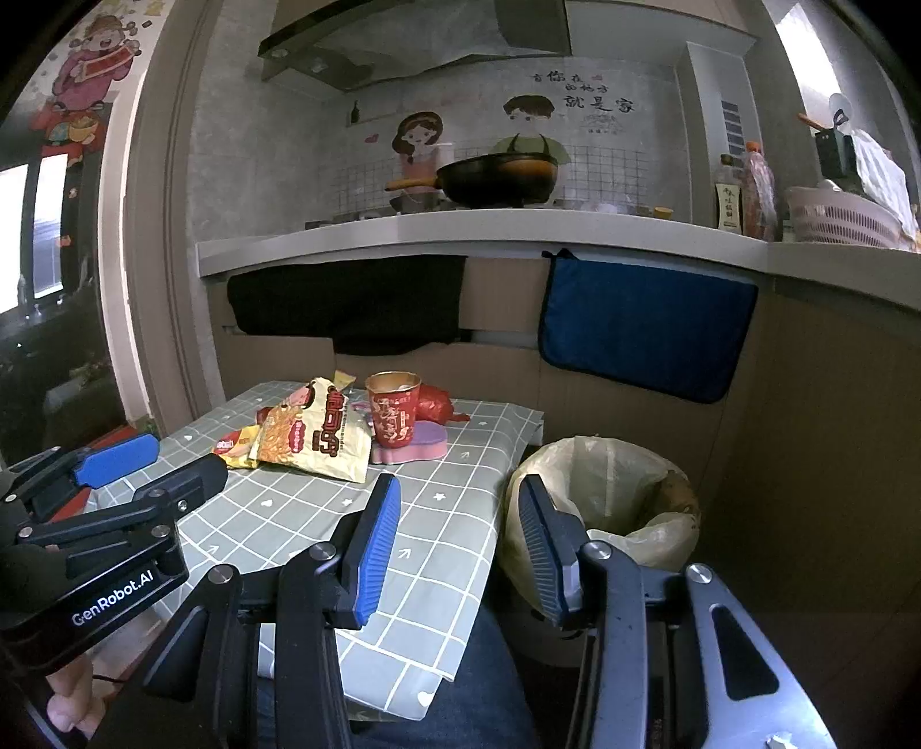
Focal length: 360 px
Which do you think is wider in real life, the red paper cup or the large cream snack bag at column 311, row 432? the large cream snack bag
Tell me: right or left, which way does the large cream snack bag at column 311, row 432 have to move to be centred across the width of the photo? right
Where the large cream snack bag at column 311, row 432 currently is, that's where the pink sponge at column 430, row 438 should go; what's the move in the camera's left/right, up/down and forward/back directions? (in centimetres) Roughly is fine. left: 16 centimeters, then up: 1 centimeter, then back: 4 centimeters
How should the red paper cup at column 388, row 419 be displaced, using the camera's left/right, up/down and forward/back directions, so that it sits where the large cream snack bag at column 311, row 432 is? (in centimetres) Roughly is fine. left: 11 centimeters, then down: 2 centimeters, then forward: 1 centimeter
